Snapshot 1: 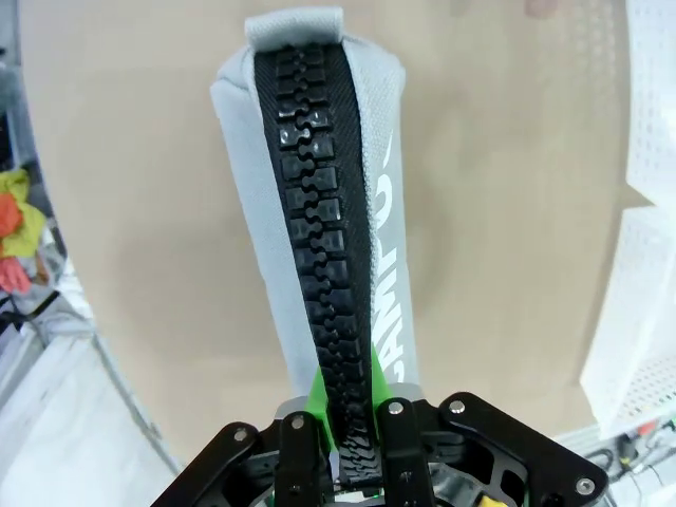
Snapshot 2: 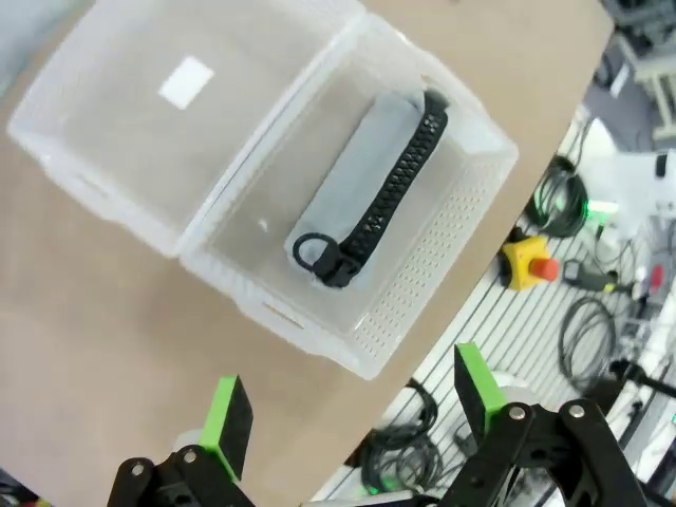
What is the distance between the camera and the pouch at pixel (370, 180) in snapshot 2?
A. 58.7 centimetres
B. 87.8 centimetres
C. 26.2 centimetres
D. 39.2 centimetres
D.
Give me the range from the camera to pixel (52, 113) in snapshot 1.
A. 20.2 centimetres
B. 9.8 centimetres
A.
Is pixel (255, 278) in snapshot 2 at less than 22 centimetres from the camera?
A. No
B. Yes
A.
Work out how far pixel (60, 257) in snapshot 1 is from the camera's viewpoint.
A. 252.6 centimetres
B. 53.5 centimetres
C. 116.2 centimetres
C.
